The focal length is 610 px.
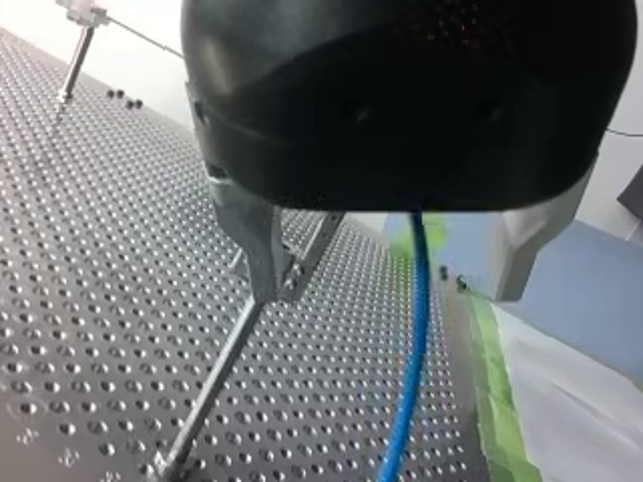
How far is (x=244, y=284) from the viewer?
511mm

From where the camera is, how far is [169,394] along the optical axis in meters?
0.336

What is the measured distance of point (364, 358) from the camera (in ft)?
1.623

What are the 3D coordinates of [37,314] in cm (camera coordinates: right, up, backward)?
(-15.8, -4.1, -34.5)

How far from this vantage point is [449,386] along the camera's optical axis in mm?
524

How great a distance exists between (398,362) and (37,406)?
1.012ft

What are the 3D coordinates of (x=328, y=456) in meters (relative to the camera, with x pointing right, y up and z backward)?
(0.004, -0.126, -0.353)

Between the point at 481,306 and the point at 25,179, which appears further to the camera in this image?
the point at 481,306

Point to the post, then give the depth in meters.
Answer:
(207,392), 0.276 meters

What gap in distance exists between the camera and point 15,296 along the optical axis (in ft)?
1.152

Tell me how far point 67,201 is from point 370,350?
274mm

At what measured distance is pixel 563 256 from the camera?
1113 millimetres

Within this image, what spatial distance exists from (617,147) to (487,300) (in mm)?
728

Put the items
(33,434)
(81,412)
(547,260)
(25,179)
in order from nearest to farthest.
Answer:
1. (33,434)
2. (81,412)
3. (25,179)
4. (547,260)

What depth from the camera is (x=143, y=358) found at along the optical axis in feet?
1.166

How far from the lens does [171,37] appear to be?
4.272 ft

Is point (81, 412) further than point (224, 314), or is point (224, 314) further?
point (224, 314)

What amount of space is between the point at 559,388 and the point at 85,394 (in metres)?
0.545
